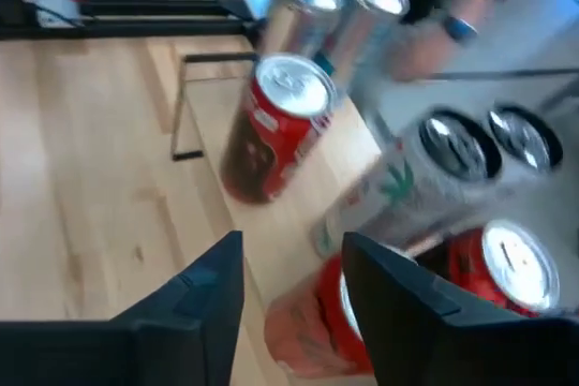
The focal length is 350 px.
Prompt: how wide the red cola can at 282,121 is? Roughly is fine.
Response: Something like 58 mm.

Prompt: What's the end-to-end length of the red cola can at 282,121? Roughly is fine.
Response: My estimate is 124 mm.

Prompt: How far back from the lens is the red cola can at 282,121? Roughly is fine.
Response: It's 221 mm away.

